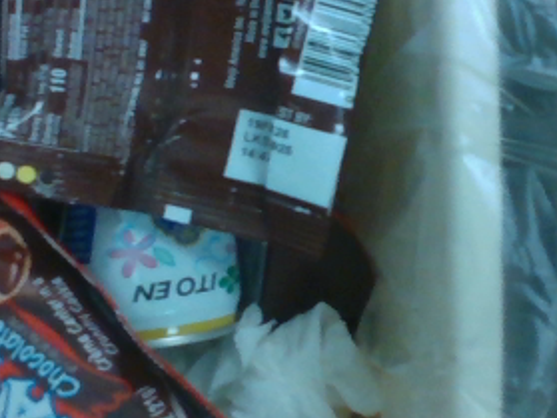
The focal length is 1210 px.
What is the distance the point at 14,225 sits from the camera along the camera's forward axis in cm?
30.8

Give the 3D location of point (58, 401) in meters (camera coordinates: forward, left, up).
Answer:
(0.311, 0.056, -0.049)

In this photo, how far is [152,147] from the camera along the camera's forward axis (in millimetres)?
301

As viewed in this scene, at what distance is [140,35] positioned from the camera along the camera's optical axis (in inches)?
11.68

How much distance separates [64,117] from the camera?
0.299 metres

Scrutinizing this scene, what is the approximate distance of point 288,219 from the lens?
298 millimetres

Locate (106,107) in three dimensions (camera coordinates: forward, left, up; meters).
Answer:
(0.299, 0.043, 0.025)

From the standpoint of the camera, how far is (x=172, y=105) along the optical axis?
0.299 metres

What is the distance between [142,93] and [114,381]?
0.243ft

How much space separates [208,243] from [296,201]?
0.043 m

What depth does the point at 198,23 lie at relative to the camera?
0.295 metres

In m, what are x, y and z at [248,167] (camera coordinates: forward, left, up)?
(0.299, 0.007, 0.010)

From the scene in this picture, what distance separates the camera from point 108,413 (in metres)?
0.309

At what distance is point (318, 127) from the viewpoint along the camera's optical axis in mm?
291
